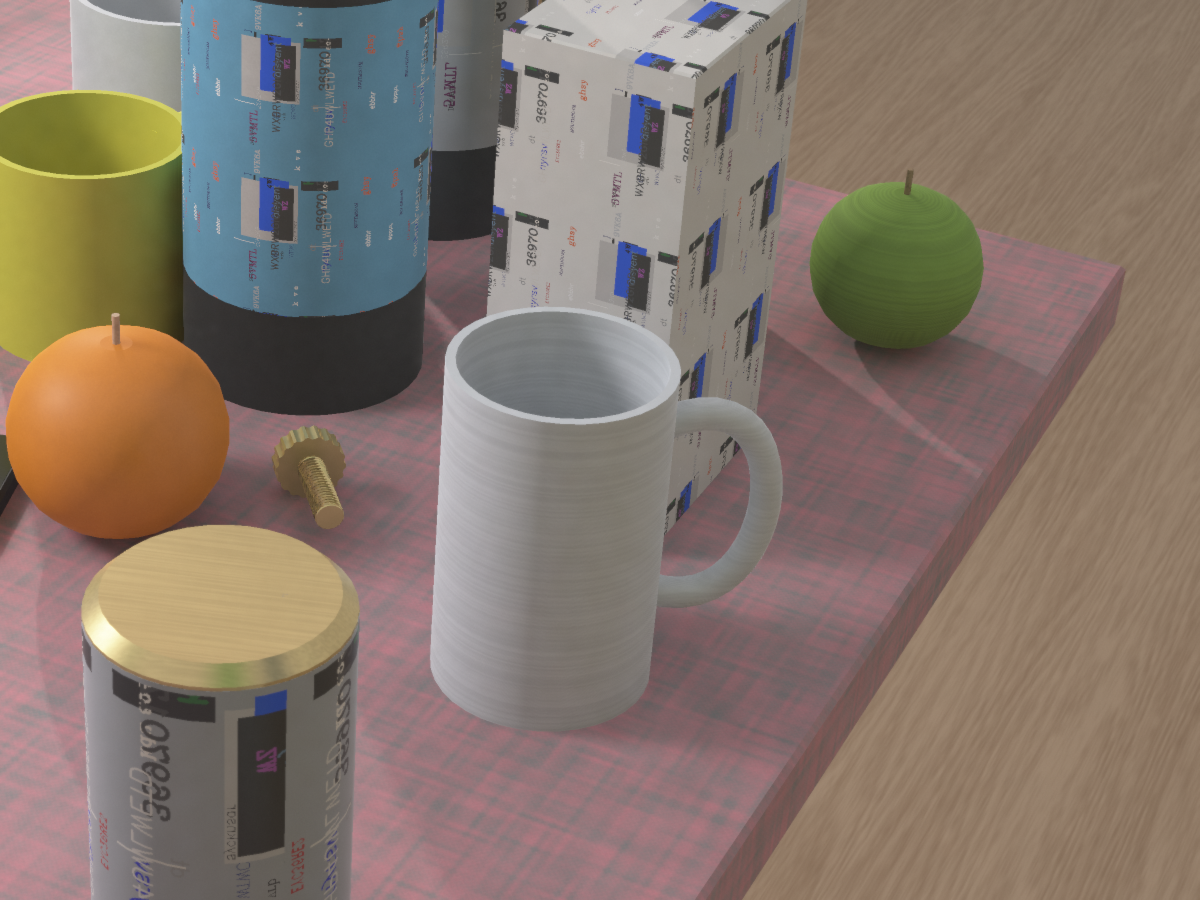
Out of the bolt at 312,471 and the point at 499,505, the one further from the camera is the bolt at 312,471.
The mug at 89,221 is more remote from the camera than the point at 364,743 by 5.6 inches.
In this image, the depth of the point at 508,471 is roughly 29.1 inches.
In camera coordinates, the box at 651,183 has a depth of 31.6 inches.
